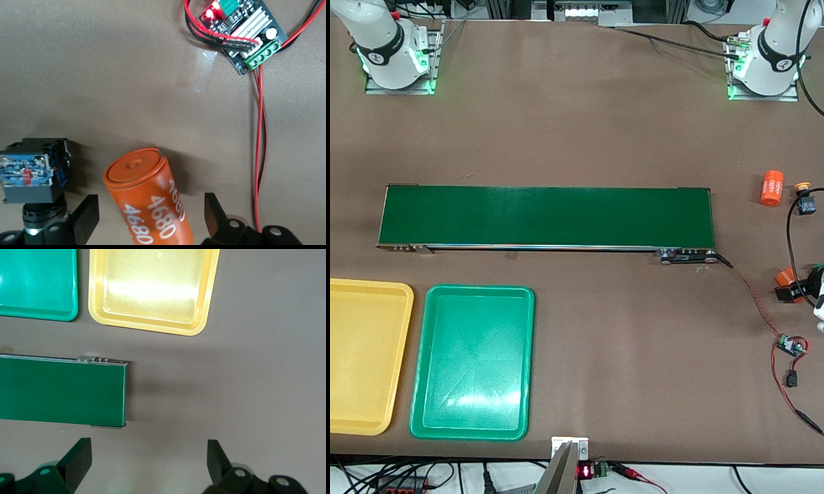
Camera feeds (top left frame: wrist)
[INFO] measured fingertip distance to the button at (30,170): 9.2 cm
